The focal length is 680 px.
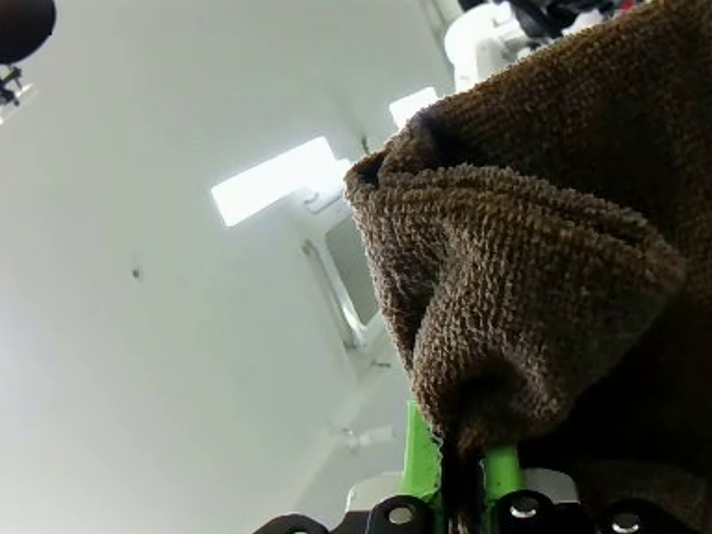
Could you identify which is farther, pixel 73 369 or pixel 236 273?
pixel 236 273

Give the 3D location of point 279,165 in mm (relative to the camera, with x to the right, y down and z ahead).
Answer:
(-353, -464, 3067)

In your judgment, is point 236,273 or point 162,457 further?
point 236,273

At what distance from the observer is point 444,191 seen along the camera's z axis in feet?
0.382

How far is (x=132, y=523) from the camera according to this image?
1.870 m

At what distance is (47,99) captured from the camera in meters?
1.998

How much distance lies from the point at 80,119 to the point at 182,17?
34.70 inches

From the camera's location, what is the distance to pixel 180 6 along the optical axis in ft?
9.019

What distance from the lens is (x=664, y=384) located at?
0.131 m

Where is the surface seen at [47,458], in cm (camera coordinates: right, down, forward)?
(-84.9, 54.2, 169.4)

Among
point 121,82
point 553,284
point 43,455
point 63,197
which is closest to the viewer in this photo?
point 553,284

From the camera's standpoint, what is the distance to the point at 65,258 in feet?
6.339

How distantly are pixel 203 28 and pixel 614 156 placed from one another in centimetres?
299.2

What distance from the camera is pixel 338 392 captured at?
2.953 meters

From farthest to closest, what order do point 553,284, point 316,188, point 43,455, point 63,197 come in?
point 316,188 → point 63,197 → point 43,455 → point 553,284

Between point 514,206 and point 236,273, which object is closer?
point 514,206

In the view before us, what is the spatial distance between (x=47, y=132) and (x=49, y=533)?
1.225 metres

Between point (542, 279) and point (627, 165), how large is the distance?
32 millimetres

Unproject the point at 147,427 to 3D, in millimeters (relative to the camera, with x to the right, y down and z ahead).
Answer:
(-656, 514, 2036)

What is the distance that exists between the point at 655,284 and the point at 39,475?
1.886 metres

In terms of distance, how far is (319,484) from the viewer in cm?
261.9

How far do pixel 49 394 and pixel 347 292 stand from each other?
1678 mm

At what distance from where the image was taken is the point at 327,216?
10.824ft
